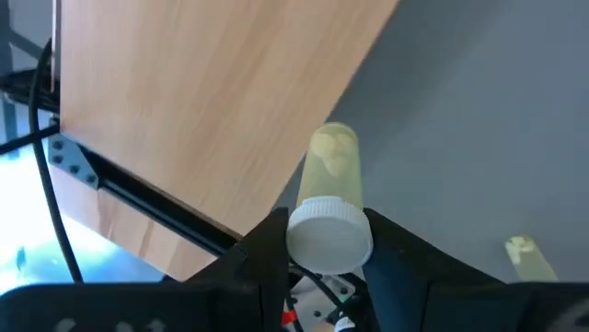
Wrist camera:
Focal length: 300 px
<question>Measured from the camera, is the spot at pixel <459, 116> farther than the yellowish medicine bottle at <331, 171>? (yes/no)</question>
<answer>yes</answer>
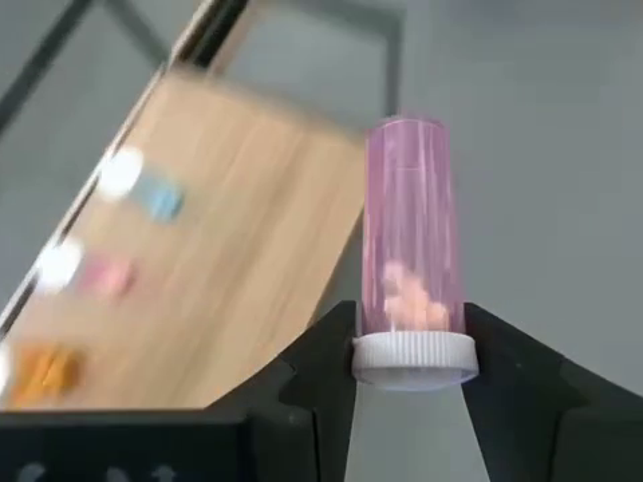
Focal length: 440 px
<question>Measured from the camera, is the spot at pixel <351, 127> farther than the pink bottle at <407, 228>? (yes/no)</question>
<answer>yes</answer>
